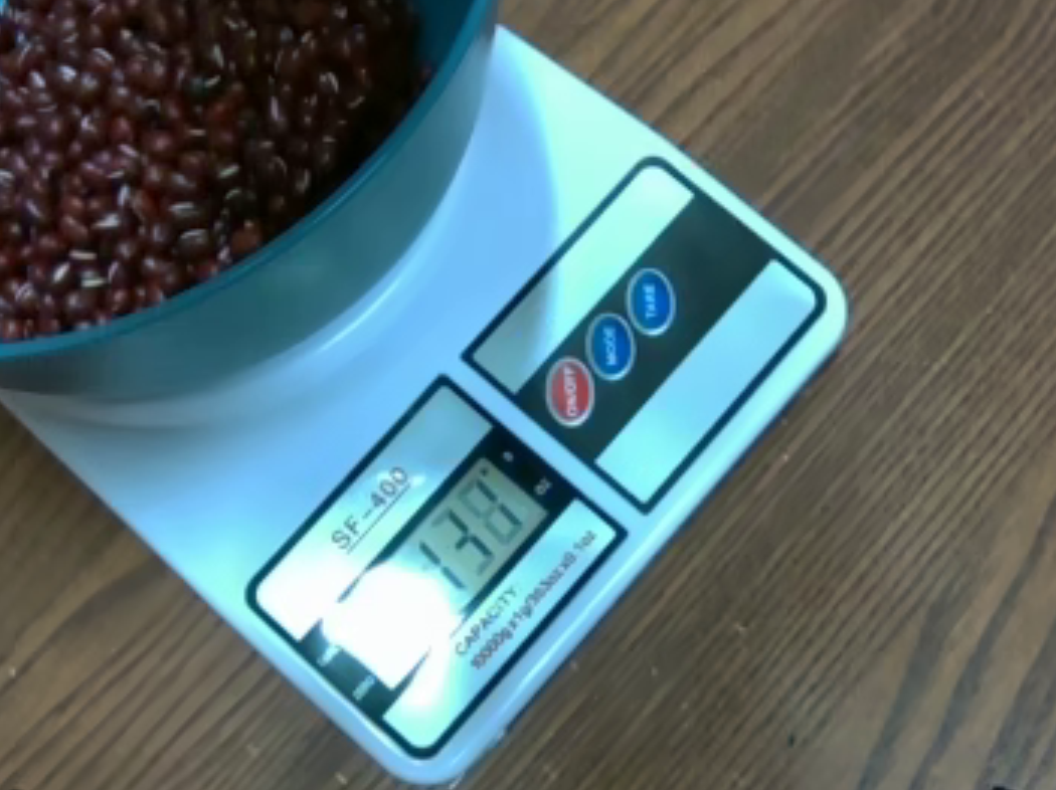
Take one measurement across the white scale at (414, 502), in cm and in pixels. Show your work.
True size ≈ 15.2 cm
Edges: (212, 607), (655, 134)
Size in the image = √((655 - 212)² + (607 - 134)²) = 648 px
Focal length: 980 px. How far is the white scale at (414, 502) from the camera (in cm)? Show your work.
Depth = focal length · true size / size in the image = 980 · 15.2 / 648 = 23.0 cm
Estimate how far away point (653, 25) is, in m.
0.266
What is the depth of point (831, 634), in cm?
22.4
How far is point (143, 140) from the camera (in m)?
0.202
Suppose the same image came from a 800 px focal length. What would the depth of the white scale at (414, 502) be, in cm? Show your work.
Depth = focal length · true size / size in the image = 800 · 15.2 / 648 = 18.8 cm
